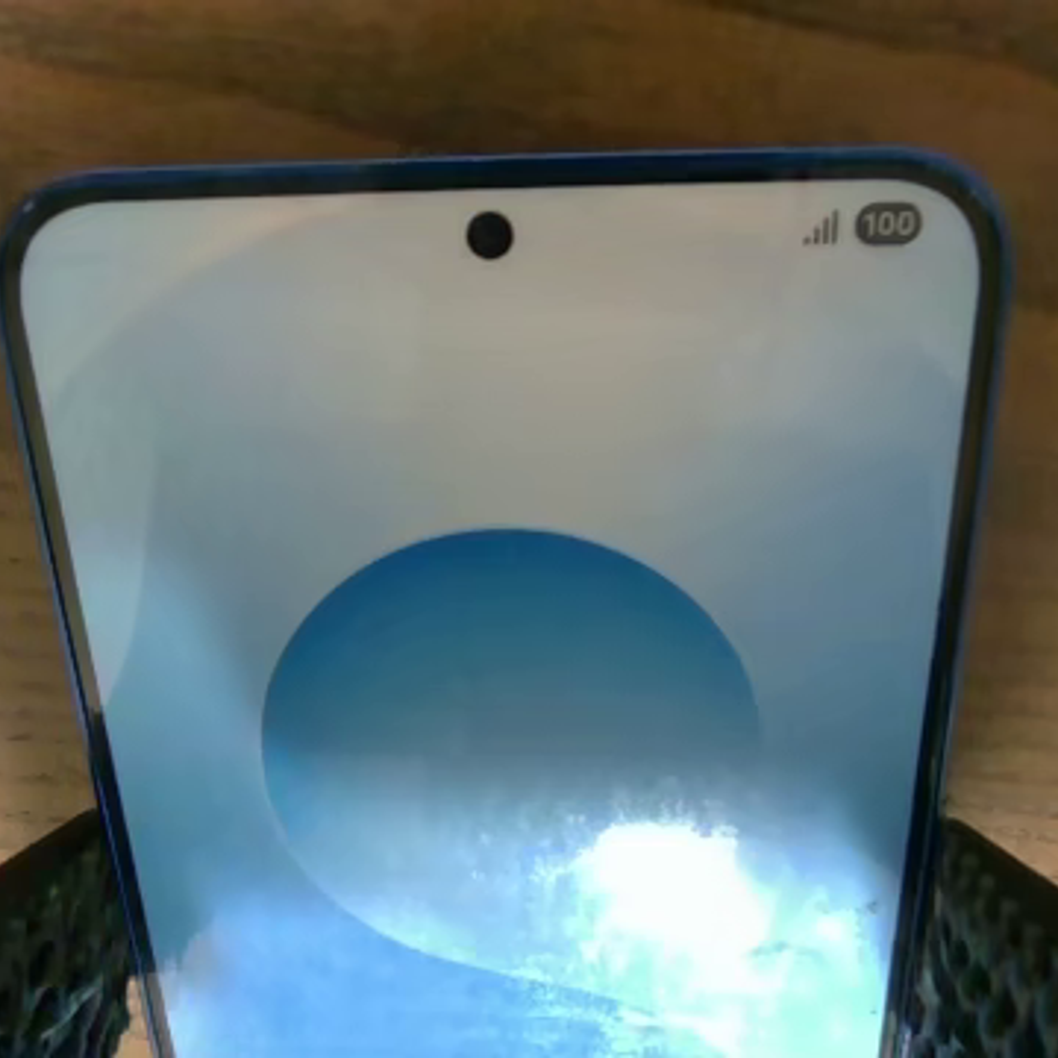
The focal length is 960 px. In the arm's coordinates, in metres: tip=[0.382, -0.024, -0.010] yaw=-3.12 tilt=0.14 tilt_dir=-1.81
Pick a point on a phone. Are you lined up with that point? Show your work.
Phone: at (506, 427)
Going straight down, the gripper lands at: (520, 868)
Gap right in the image ~ -0.002 m
Gap up in the image ~ 0.046 m
Image right, in the arm's axes = (cos(yaw), sin(yaw)) = (cos(-3.12), sin(-3.12)) = (-1.000, -0.022)
Image up, in the arm's axes = (-sin(yaw), cos(yaw)) = (0.022, -1.000)
Move = gap right * image right + gap up * image up = -0.002 * (-1.000, -0.022) + 0.046 * (0.022, -1.000) = (0.003, -0.046) m
Target = tip + move = (0.382, -0.024) + (0.003, -0.046) = (0.385, -0.070) m
Distance to move = sqrt(0.003**2 + (-0.046)**2) = 0.046 m
Lined up (within 0.02 m)? 0.046 >= 0.02, so no
